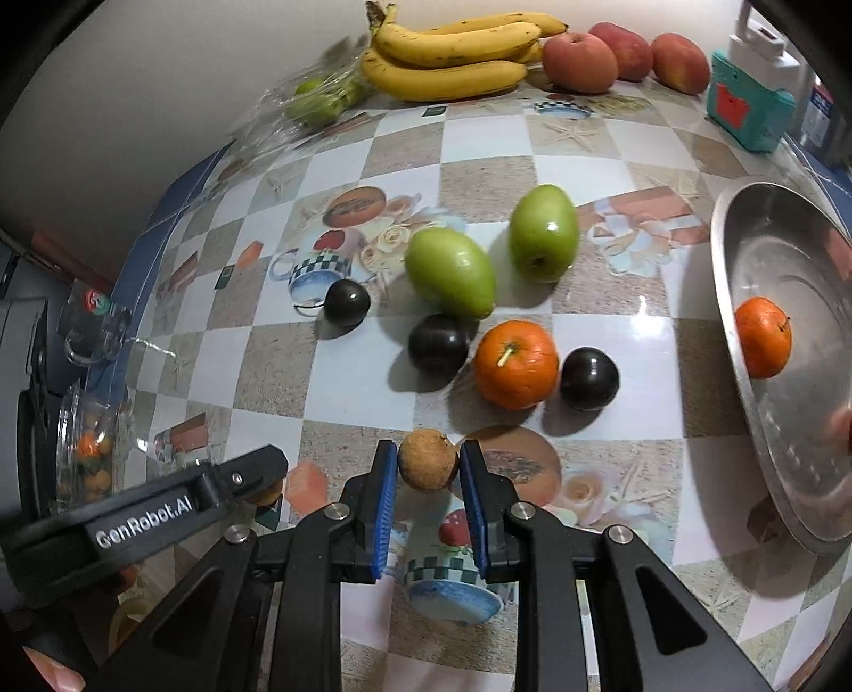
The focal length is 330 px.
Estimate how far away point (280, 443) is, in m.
0.176
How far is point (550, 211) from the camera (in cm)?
13.1
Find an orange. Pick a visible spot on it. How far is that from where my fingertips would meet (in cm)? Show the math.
Where the fingertips would meet: pixel (427, 455), depth ≈ 12.9 cm
Orange: pixel (516, 363), depth ≈ 12.1 cm
Ahead = object depth - fingertip depth = 12.1 - 12.9 = -0.8 cm
Right of the fingertips ≈ 3.4 cm
Down from the fingertips ≈ -3.7 cm
Distance = √(ahead² + right² + down²) = √((-0.8)² + 3.4² + (-3.7)²) = 5.1 cm
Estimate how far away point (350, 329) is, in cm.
18.4
